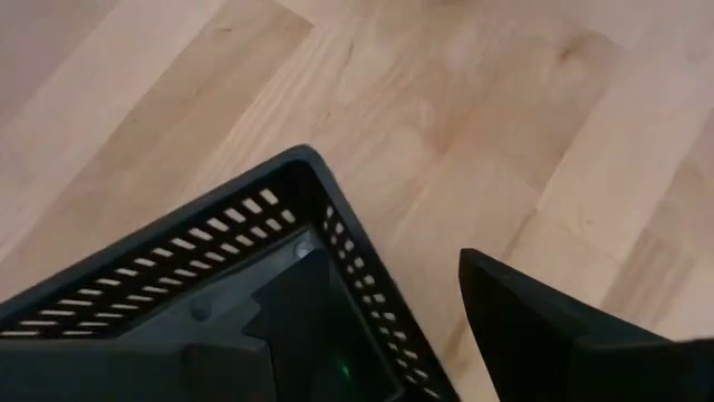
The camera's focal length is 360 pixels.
The gap from the gripper tips to the black basket @ column 100, row 297 is around one hundred three millimetres.
